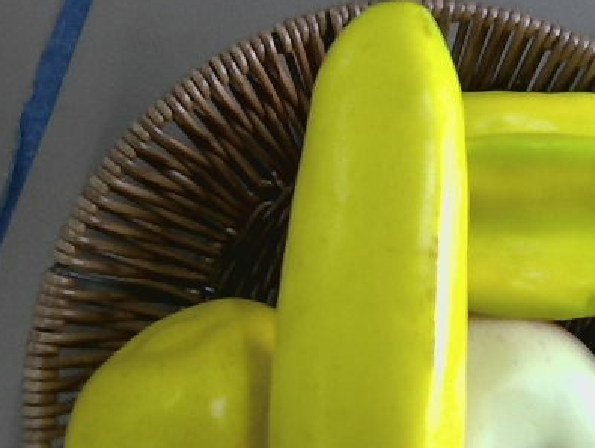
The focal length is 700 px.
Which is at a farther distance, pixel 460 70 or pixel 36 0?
pixel 36 0

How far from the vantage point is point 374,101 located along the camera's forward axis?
0.149 metres

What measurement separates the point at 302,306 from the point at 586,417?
0.268 ft

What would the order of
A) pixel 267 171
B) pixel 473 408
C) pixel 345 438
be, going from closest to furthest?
1. pixel 345 438
2. pixel 473 408
3. pixel 267 171

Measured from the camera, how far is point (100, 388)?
0.177 metres

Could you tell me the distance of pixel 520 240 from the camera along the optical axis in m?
0.181

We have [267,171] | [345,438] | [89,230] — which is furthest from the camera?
[267,171]

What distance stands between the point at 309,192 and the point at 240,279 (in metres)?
0.091

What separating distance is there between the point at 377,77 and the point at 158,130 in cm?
7.7

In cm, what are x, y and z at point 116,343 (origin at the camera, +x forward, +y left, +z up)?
(21.6, 5.5, -3.6)

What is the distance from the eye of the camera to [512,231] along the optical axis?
181 mm

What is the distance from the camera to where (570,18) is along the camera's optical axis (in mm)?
253

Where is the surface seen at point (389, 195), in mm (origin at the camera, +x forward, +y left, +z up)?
(145, -19, 6)

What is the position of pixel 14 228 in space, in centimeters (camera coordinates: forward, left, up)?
(24.3, 9.8, -0.1)

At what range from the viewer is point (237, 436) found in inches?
6.31

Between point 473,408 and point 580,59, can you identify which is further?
point 580,59

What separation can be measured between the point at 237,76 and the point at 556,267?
0.104 meters

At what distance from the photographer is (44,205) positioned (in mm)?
243

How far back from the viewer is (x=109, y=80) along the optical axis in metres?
0.244

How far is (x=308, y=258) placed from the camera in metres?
0.147

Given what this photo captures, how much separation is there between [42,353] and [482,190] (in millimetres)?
130

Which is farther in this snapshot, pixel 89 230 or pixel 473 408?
pixel 89 230
